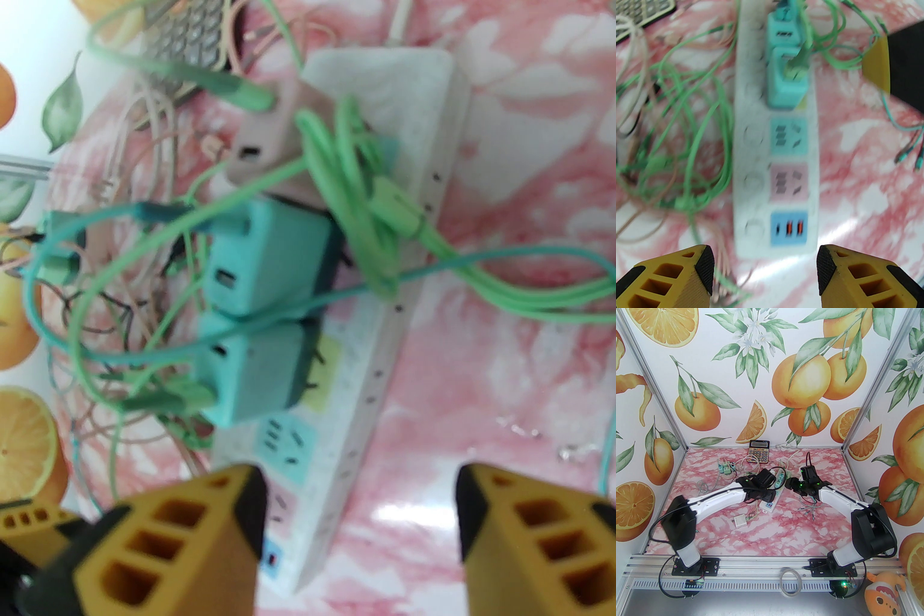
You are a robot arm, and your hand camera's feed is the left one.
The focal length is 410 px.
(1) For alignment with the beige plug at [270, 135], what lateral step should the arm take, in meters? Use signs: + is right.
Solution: -0.031
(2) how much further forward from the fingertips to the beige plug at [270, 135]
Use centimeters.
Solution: 7.0
